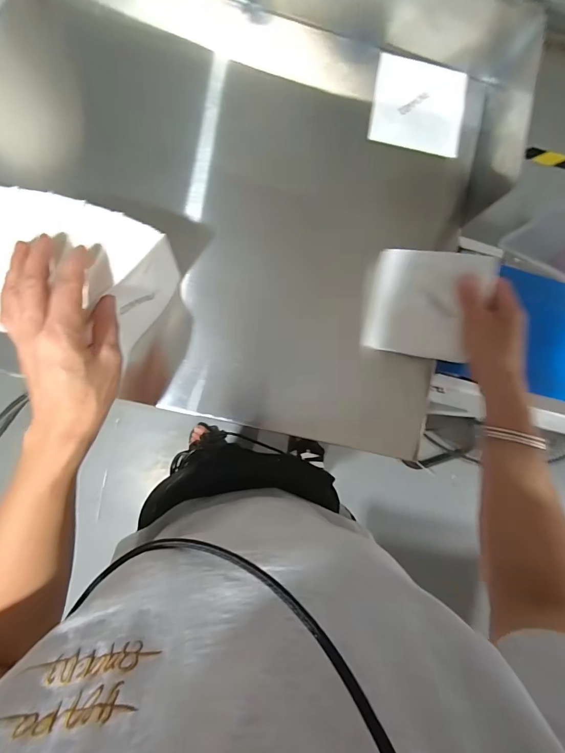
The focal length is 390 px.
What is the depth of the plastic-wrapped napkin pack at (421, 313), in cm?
45.7
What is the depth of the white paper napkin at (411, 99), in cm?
49.2
